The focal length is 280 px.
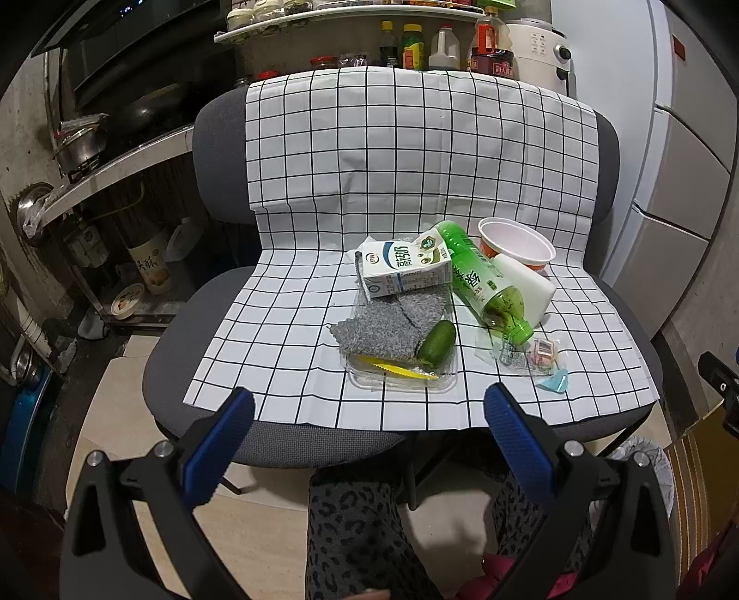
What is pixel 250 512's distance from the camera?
581mm

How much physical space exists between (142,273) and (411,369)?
1.251 metres

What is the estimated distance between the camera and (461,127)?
39.0 cm

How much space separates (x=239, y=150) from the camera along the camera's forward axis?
417 millimetres

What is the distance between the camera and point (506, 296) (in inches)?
13.54

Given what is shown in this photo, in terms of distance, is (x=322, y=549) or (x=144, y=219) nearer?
(x=322, y=549)

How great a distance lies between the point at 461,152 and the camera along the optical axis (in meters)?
0.413

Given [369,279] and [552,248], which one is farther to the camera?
[552,248]

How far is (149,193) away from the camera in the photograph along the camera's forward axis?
0.848 metres

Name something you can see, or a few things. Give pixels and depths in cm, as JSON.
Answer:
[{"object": "green bottle", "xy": [480, 282], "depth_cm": 35.4}, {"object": "milk carton", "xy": [404, 268], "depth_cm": 33.6}, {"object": "red-and-white bowl", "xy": [517, 245], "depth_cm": 47.8}, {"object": "cucumber", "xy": [436, 342], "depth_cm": 30.8}, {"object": "grey rag", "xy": [388, 323], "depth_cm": 33.1}, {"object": "grid cloth", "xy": [286, 323], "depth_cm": 40.6}]

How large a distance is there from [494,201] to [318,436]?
477 millimetres

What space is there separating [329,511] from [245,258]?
511 millimetres

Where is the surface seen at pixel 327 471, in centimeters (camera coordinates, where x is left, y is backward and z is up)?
(6.0, -36.1, -23.1)

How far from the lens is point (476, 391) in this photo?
0.972ft

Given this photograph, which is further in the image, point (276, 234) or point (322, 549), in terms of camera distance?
point (276, 234)

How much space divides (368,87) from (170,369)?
0.541 metres

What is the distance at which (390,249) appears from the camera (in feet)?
1.205

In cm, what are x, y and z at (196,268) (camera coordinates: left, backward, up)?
(62.2, -88.5, 15.2)
